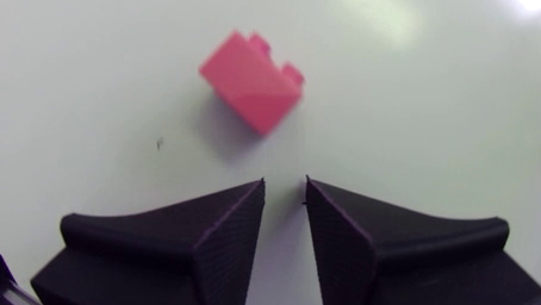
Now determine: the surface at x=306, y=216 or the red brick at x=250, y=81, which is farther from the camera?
the surface at x=306, y=216
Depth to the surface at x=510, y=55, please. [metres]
approx. 0.11 m
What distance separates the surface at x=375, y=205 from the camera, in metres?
approx. 0.08 m
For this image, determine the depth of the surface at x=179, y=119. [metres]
approx. 0.12 m
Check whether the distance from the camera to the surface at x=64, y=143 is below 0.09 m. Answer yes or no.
no
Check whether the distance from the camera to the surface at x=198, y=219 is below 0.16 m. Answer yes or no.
yes
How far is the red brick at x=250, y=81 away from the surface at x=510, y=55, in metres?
approx. 0.16 m
